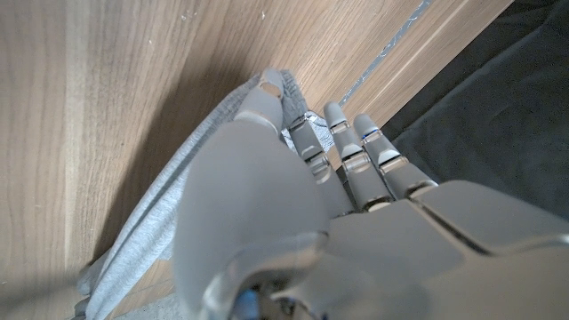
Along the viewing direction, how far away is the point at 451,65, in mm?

461 mm.

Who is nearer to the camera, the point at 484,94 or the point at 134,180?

The point at 134,180.

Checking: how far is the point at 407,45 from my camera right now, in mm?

337 mm.

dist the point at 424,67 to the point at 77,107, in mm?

559 mm.

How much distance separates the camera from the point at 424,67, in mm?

419 mm.

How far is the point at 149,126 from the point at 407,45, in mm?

408 mm.

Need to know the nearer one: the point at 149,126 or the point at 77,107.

The point at 77,107.

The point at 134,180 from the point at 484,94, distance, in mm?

668 mm.

